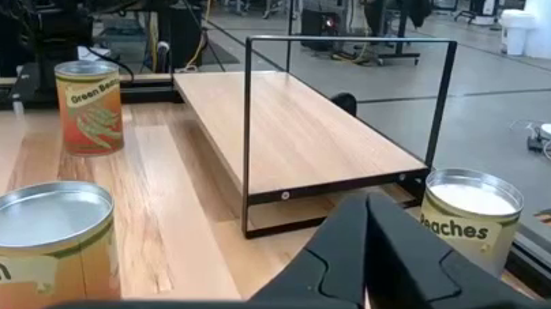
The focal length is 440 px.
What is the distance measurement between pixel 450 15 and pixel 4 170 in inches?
222.50

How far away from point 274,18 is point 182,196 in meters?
4.76

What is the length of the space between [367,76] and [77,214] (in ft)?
12.60

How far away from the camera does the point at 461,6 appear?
16.380ft

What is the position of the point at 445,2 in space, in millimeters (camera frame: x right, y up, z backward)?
(2049, 1843, -5104)

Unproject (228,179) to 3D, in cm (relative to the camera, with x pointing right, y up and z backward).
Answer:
(-5.1, -2.7, -50.9)

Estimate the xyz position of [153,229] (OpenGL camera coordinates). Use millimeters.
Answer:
(-109, -67, -416)

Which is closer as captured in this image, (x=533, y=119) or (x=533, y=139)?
(x=533, y=139)

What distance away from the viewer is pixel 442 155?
8.688 ft

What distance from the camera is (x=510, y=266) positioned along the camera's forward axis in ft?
1.21

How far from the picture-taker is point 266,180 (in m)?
0.41

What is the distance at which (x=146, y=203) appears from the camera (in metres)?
0.46

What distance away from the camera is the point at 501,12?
485.0 cm

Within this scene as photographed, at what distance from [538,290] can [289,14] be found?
4.76m

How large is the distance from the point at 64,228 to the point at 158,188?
9.02 inches

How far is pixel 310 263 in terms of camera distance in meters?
0.07

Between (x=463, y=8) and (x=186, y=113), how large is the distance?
17.007ft

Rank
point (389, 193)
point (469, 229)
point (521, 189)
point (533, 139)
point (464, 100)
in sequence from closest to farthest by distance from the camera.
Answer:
point (469, 229), point (389, 193), point (521, 189), point (533, 139), point (464, 100)

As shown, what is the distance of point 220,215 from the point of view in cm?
44.1

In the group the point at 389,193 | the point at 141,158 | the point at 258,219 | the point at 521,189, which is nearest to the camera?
the point at 258,219

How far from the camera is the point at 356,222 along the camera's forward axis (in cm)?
8.6

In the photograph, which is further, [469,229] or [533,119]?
[533,119]
